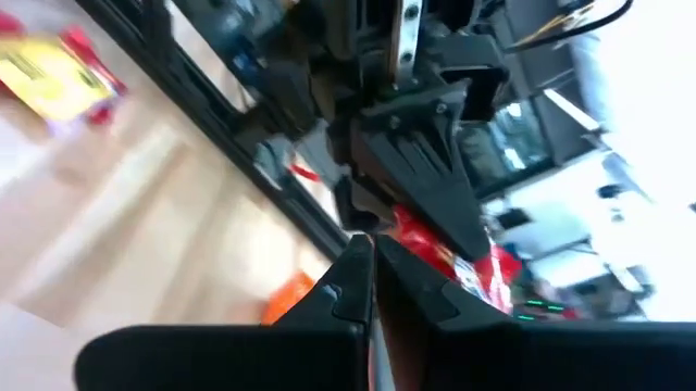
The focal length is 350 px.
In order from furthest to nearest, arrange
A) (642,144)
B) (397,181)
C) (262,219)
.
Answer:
(642,144) → (262,219) → (397,181)

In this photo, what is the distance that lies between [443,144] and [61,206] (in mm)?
274

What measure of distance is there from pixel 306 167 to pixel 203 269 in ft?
1.14

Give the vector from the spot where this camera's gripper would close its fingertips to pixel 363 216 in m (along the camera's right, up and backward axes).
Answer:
(0.001, 0.003, -0.126)

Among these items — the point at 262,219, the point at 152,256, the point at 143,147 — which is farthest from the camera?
the point at 262,219

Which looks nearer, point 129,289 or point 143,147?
point 129,289

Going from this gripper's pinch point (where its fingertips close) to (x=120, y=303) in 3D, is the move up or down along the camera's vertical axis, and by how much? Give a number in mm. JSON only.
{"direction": "down", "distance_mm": 65}

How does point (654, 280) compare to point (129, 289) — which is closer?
point (129, 289)

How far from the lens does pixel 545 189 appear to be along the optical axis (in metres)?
4.17

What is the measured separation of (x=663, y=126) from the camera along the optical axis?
10.623ft

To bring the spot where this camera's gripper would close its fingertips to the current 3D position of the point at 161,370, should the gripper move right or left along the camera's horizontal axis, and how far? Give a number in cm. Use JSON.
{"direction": "left", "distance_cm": 2.9}

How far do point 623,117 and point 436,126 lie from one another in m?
4.51

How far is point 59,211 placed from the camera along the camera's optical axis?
255 mm

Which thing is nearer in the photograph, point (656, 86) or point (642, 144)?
point (656, 86)

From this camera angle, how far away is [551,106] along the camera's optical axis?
403.1 centimetres

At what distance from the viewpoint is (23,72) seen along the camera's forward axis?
0.844ft

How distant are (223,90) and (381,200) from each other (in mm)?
445

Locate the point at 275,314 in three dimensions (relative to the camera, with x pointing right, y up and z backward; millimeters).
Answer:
(-75, -129, -373)

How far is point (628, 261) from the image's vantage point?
386.3 centimetres

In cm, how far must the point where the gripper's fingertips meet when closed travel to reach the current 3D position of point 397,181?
4.9

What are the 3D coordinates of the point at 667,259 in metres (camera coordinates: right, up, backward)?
(3.307, -0.686, -3.604)

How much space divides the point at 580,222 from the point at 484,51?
4.64m

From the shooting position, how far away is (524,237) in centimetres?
415.9

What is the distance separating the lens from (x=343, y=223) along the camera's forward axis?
0.24 meters

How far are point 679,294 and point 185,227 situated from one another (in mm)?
4899

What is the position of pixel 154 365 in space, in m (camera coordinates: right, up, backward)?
(-0.019, -0.017, -0.035)

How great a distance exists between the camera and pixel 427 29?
164mm
